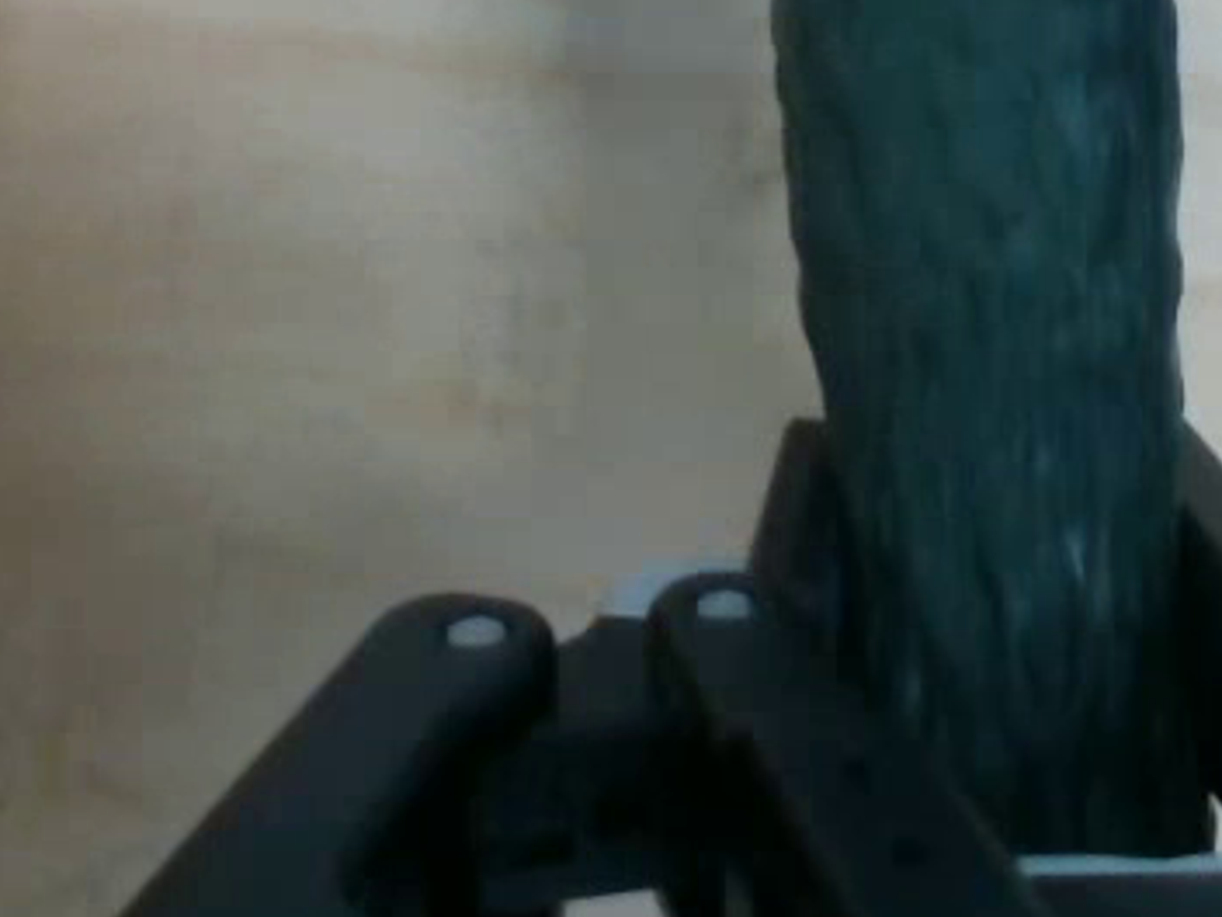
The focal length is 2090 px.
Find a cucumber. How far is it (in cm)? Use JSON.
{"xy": [987, 154], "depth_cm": 16.4}
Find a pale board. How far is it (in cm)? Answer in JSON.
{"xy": [400, 331], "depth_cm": 26.3}
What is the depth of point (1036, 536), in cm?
16.5
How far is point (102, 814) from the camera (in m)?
0.25
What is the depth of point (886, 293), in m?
0.17
